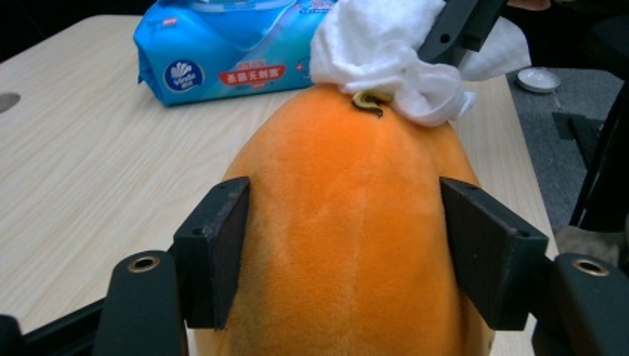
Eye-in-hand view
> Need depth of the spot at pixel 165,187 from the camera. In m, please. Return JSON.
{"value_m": 0.241}
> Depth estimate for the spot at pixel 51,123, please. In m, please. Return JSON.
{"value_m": 0.309}
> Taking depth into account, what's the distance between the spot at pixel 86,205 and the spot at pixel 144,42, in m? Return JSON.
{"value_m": 0.143}
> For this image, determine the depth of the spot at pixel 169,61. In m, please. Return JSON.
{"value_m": 0.281}
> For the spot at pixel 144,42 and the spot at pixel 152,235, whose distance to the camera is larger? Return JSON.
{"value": "spot at pixel 144,42"}
